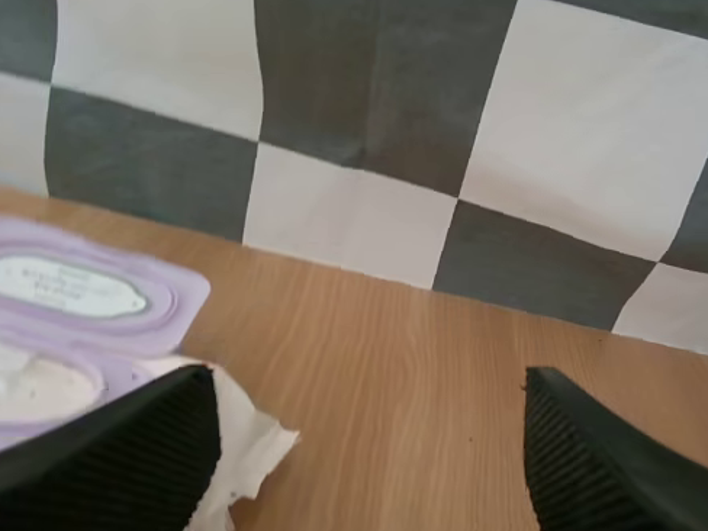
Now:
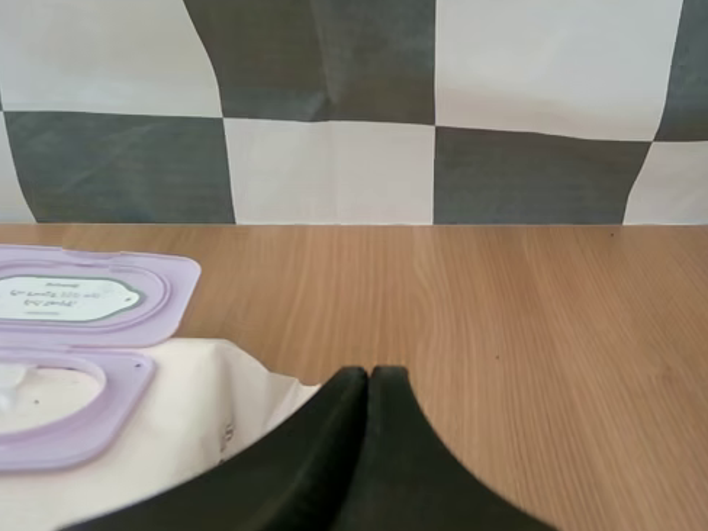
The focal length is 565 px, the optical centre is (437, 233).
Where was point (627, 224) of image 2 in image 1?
[615, 333]
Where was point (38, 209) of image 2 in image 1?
[54, 184]
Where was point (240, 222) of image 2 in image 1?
[246, 243]
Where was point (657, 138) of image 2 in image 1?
[663, 260]
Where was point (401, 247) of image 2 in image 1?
[397, 305]
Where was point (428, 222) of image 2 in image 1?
[427, 287]
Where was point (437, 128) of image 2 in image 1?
[459, 201]
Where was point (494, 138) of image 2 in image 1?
[510, 223]
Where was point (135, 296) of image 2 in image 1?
[142, 302]
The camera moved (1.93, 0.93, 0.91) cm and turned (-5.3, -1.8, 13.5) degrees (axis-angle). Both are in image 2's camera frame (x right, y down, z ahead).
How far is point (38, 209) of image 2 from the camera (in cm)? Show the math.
Match in image 1: (54, 184)
Lens distortion: small
With the camera's turn undone = (54, 184) rotated by (5.3, 1.8, -13.5) degrees = (71, 221)
Shift in x = 71 - 38 = 33 px
Pixels from centre = 71 - 437 = -366 px
Depth = (focal length * move right - pixels from centre * move ahead) / shift = (565 * 1.93 - (-366) * 0.91) / 33 = (1090.45 - (-333.06)) / 33 = 1423.51 / 33 = 43.1 cm
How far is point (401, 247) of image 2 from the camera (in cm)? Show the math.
Match in image 1: (397, 305)
Lens distortion: small
With the camera's turn undone = (397, 305) rotated by (5.3, 1.8, -13.5) degrees = (427, 258)
Shift in x = 427 - 401 = 26 px
Pixels from centre = 427 - 437 = -10 px
Depth = (focal length * move right - pixels from centre * move ahead) / shift = (565 * 1.93 - (-10) * 0.91) / 26 = (1090.45 - (-9.1)) / 26 = 1099.55 / 26 = 42.3 cm
